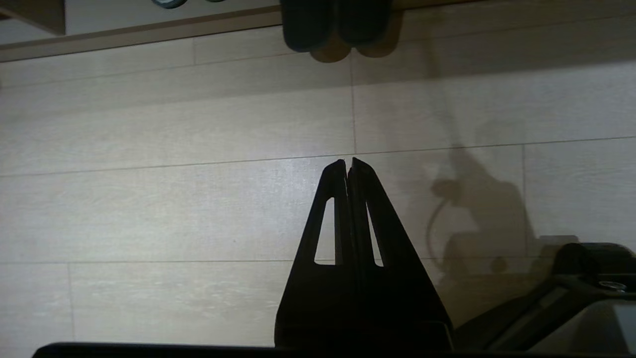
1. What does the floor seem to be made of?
It seems to be made of pale wood or wood-look planks.
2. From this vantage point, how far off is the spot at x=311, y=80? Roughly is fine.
Roughly 0.60 m from the viewpoint.
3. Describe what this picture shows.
A black two-fingered gripper with its fingers closed points over a pale plank floor, with a pair of dark rounded items by a ledge at the top, a dark and grey object at the lower right, and shadows on the floor.
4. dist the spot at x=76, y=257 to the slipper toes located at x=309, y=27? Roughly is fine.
Estimated: 0.69 m.
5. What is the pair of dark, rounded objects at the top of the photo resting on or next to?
They are next to the raised ledge along the top, sticking out over the pale floor.
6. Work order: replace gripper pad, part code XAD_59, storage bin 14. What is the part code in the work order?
The part code is XAD_59.
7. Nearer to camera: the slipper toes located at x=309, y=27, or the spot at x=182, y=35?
That would be the slipper toes located at x=309, y=27.
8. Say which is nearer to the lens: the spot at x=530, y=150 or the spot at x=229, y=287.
Closer: the spot at x=530, y=150
